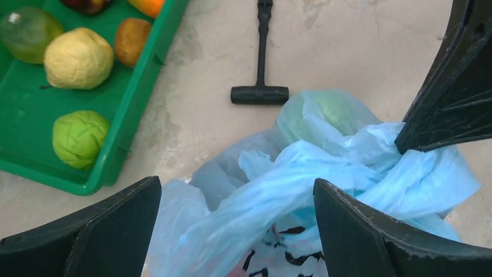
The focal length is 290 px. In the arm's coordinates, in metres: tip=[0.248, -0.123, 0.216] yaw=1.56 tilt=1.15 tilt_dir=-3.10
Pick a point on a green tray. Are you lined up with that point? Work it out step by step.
Green tray: at (13, 111)
Spot straight below the gripper: (241, 190)
Error right in the picture ≈ -0.340 m
Error up in the picture ≈ 0.128 m
Picture right, in the arm's axes = (cos(yaw), sin(yaw)) = (cos(1.56), sin(1.56)) = (0.011, 1.000)
Picture up, in the arm's axes = (-sin(yaw), cos(yaw)) = (-1.000, 0.011)
Move = error right × picture right + error up × picture up = -0.340 × (0.011, 1.000) + 0.128 × (-1.000, 0.011) = (-0.132, -0.339) m
New position = tip + move = (0.248, -0.123) + (-0.132, -0.339) = (0.116, -0.462) m
Length of the move = √((-0.132)² + (-0.339)²) = 0.364 m
Lined up (within 0.02 m)? 0.364 ≥ 0.02, so no
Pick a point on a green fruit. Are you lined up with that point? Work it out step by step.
Green fruit: at (82, 127)
Spot straight below the gripper: (241, 190)
Error right in the picture ≈ -0.191 m
Error up in the picture ≈ 0.081 m
Picture right, in the arm's axes = (cos(yaw), sin(yaw)) = (cos(1.56), sin(1.56)) = (0.011, 1.000)
Picture up, in the arm's axes = (-sin(yaw), cos(yaw)) = (-1.000, 0.011)
Move = error right × picture right + error up × picture up = -0.191 × (0.011, 1.000) + 0.081 × (-1.000, 0.011) = (-0.083, -0.190) m
New position = tip + move = (0.248, -0.123) + (-0.083, -0.190) = (0.165, -0.313) m
Length of the move = √((-0.083)² + (-0.190)²) = 0.207 m
Lined up (within 0.02 m)? 0.207 ≥ 0.02, so no
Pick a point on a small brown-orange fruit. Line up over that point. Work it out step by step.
Small brown-orange fruit: at (133, 31)
Spot straight below the gripper: (241, 190)
Error right in the picture ≈ -0.157 m
Error up in the picture ≈ 0.215 m
Picture right, in the arm's axes = (cos(yaw), sin(yaw)) = (cos(1.56), sin(1.56)) = (0.011, 1.000)
Picture up, in the arm's axes = (-sin(yaw), cos(yaw)) = (-1.000, 0.011)
Move = error right × picture right + error up × picture up = -0.157 × (0.011, 1.000) + 0.215 × (-1.000, 0.011) = (-0.217, -0.155) m
New position = tip + move = (0.248, -0.123) + (-0.217, -0.155) = (0.031, -0.278) m
Length of the move = √((-0.217)² + (-0.155)²) = 0.267 m
Lined up to begin with (within 0.02 m)? 0.267 ≥ 0.02, so no
